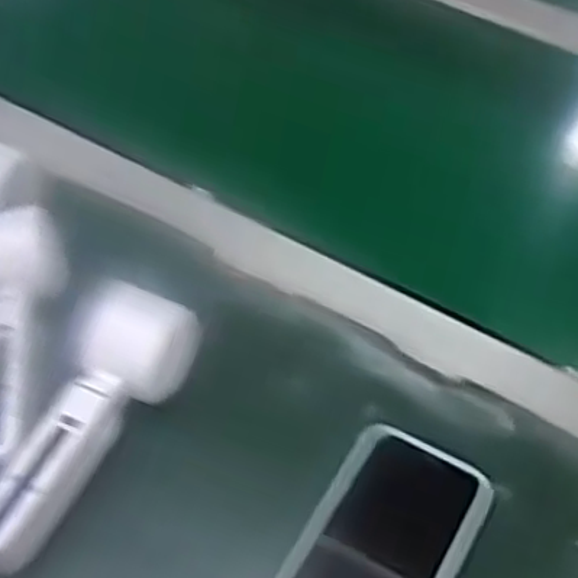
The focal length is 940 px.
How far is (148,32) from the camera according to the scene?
40.21 inches

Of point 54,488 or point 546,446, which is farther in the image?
point 546,446

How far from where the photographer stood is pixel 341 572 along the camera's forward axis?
0.470 meters

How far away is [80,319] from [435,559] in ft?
0.730

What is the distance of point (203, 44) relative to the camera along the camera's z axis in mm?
1036

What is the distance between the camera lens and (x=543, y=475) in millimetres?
521

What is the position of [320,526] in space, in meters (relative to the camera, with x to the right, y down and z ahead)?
(0.017, 0.122, 0.482)

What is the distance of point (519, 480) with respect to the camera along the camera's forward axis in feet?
1.714

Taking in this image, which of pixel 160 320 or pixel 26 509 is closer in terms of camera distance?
pixel 26 509

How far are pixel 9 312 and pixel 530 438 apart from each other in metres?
0.296

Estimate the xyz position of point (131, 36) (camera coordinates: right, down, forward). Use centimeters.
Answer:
(-16.9, -27.1, 102.3)

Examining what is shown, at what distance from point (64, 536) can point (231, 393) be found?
116 mm

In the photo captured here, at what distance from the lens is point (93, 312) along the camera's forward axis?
1.631 feet

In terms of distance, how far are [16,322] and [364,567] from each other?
0.225 metres

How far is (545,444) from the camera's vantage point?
52.3cm

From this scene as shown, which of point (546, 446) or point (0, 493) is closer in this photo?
point (0, 493)

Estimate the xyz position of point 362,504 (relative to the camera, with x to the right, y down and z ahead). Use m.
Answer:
(0.039, 0.113, 0.489)

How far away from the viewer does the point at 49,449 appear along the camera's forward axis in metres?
0.471

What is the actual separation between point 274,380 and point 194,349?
50 millimetres

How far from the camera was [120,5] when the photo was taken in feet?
3.359

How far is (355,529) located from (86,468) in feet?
0.467
